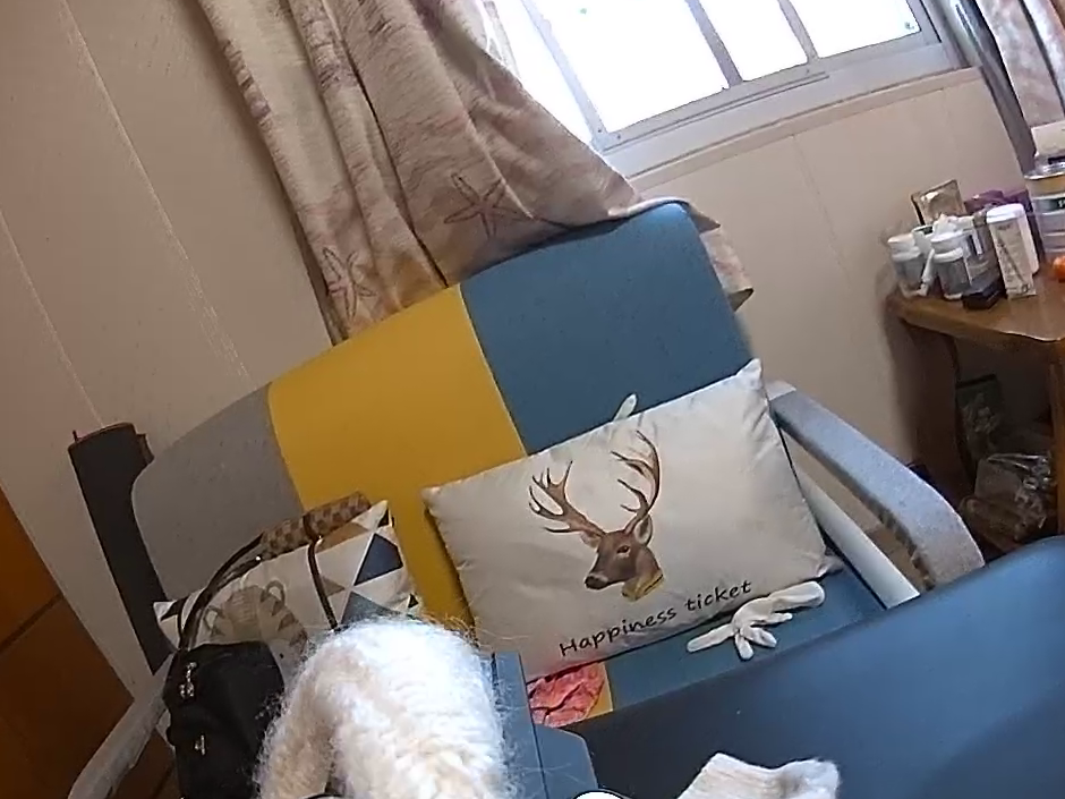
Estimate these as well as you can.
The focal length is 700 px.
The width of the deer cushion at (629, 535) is 0.298 m.
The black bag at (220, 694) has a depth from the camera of 0.968 m.
